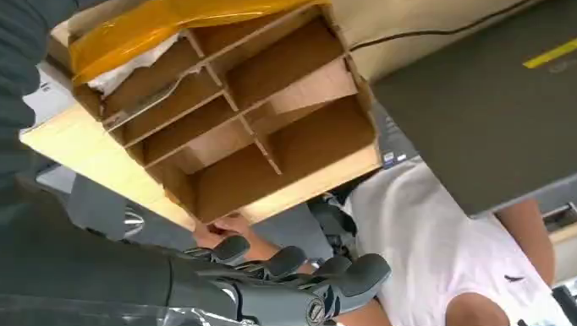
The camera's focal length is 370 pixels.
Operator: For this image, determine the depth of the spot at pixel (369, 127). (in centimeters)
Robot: Somewhere near 36.2 cm.
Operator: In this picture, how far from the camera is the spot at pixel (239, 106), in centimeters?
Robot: That's 31.2 cm.
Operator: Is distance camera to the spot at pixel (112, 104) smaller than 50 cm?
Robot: yes
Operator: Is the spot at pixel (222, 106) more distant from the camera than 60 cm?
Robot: no
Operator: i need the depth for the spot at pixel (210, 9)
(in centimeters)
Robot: It's about 27.3 cm away.
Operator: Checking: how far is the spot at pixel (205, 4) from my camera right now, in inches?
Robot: 10.8 in.
